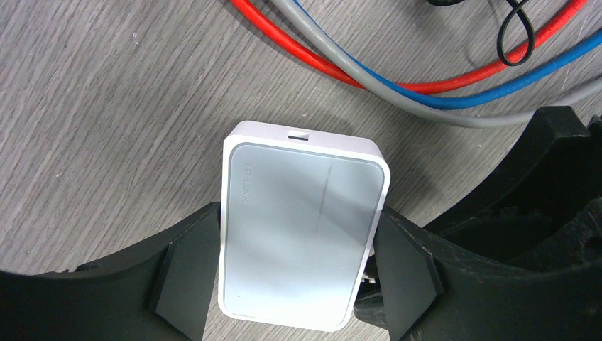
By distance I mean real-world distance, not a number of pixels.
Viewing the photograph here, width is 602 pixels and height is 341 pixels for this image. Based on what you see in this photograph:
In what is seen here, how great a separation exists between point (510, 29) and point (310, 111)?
11.7cm

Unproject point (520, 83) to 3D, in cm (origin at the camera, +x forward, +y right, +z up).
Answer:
(17.1, 12.4, 4.9)

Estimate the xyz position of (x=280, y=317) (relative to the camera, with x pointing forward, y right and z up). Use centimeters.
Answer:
(15.6, -1.0, -7.5)

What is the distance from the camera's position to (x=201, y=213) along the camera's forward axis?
12.5cm

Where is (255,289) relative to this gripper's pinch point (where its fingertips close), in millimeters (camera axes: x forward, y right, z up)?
(1, -19, -40)

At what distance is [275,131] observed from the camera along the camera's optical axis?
0.435ft

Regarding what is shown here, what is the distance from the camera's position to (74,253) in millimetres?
156

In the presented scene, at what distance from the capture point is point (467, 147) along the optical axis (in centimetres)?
18.4

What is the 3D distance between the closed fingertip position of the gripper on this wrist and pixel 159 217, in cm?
7.1

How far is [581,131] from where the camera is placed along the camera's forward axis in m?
0.101

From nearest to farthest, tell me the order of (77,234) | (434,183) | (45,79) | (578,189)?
(578,189)
(45,79)
(77,234)
(434,183)

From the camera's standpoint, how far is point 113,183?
0.148m

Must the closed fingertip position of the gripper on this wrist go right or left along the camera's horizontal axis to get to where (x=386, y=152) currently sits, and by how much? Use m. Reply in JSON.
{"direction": "right", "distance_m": 0.052}

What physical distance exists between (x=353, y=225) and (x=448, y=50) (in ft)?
0.346

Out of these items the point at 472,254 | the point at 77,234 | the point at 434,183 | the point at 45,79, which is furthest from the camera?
the point at 434,183

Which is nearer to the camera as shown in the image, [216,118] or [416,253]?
[416,253]

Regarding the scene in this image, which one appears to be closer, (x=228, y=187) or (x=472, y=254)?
(x=472, y=254)

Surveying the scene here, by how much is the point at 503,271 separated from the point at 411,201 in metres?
0.126

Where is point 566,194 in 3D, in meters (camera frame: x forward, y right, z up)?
(0.107, 0.094, -0.008)

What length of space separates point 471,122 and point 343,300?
0.381 ft

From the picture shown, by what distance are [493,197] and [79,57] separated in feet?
0.593

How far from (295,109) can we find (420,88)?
0.066 metres

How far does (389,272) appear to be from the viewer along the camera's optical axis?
11.5 centimetres

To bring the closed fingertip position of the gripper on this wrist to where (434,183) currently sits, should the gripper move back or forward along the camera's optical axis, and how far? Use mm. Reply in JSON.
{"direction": "forward", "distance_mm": 39}

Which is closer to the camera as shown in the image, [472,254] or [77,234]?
[472,254]

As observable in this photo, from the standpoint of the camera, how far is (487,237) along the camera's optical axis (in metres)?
0.126

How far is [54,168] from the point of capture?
0.458 ft
